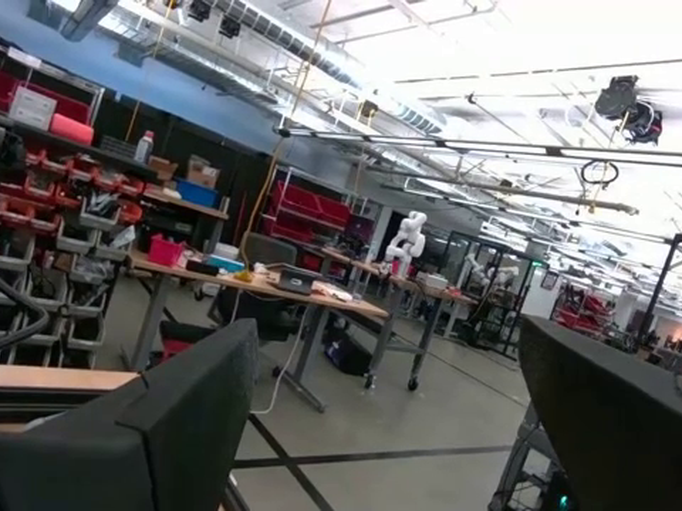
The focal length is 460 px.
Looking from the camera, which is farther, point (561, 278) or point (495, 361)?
point (495, 361)

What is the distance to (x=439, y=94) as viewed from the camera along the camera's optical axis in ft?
16.034

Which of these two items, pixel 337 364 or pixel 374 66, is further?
pixel 374 66

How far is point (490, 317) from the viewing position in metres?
5.693

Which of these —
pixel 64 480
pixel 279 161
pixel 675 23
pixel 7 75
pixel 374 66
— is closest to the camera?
pixel 64 480

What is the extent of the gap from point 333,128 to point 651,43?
10.356 feet

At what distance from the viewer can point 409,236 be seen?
381.3 centimetres

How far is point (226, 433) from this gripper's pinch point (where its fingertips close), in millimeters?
42

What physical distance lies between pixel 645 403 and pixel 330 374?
3965 mm

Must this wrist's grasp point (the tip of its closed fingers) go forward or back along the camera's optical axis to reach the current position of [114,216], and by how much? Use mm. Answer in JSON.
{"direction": "forward", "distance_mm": 1970}

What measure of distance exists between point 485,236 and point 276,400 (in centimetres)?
351.2

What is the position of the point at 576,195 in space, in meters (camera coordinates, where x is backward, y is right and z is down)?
(-4.936, 2.536, -0.650)

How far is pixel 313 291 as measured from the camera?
295.0 centimetres

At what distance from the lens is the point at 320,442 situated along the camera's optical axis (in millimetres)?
2697

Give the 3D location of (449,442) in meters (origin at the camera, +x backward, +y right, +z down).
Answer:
(-3.298, 0.784, 1.349)

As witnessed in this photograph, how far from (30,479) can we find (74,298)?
2371 mm

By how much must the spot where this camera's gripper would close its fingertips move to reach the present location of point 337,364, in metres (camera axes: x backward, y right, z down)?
(-3.940, -0.042, 0.939)

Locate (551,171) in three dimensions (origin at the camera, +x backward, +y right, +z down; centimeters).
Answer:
(-511.8, 235.6, -94.3)

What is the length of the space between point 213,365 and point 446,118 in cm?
555.6

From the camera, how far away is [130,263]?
7.140 feet

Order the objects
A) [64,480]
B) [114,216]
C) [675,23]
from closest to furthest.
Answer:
1. [64,480]
2. [114,216]
3. [675,23]

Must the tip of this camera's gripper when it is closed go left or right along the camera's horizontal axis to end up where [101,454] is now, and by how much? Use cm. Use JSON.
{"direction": "left", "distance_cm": 3.7}

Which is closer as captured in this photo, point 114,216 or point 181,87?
point 114,216

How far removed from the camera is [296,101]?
194.67 inches

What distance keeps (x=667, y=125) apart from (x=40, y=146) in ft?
15.104

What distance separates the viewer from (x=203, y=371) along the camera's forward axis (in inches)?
3.02

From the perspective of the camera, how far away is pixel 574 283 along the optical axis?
197.31 inches
